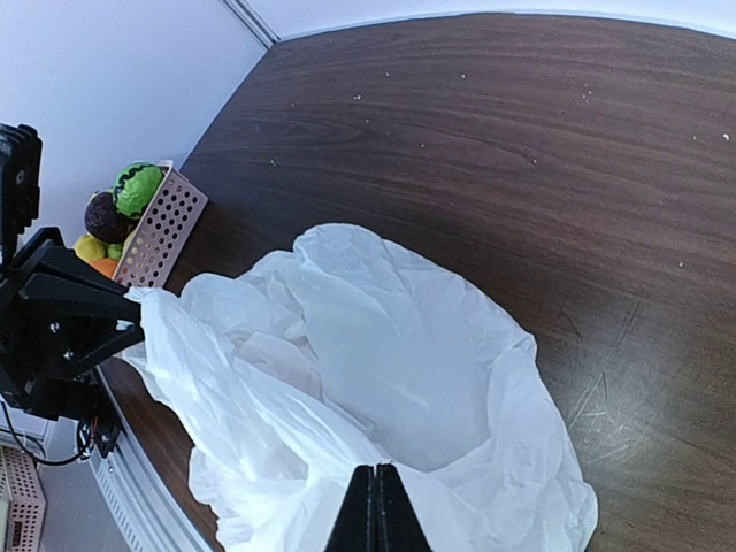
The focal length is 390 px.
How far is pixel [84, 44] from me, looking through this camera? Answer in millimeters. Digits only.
469
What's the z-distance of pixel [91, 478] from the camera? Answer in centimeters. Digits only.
43.3
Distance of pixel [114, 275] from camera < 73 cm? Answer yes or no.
Yes
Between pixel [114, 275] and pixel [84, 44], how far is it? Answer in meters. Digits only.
0.440
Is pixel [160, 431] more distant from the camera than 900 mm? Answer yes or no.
No
